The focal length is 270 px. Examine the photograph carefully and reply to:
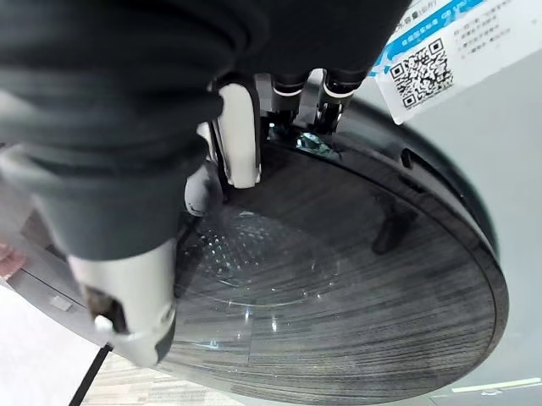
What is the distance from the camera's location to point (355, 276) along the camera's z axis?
0.192 metres

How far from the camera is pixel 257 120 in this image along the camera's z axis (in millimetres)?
103

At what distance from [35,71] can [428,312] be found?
0.239 m

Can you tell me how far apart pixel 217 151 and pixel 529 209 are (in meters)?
0.223

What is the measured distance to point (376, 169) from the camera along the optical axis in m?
0.138

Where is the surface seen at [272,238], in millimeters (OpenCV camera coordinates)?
(10, 16, 180)

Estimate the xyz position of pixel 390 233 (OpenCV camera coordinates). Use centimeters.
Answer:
(8.0, 1.2, 16.1)

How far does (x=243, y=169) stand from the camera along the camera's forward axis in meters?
0.120

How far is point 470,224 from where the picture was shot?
151 millimetres

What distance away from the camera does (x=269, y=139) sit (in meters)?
0.130

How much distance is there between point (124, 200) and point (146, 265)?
0.025 m

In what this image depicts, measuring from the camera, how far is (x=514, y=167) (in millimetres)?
173

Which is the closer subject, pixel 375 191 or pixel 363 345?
pixel 375 191

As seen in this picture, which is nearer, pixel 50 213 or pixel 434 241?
pixel 50 213

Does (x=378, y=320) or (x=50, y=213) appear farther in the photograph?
(x=378, y=320)

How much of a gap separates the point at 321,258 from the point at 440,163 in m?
0.103

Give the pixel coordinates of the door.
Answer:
(339, 278)

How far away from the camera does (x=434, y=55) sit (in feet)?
0.474
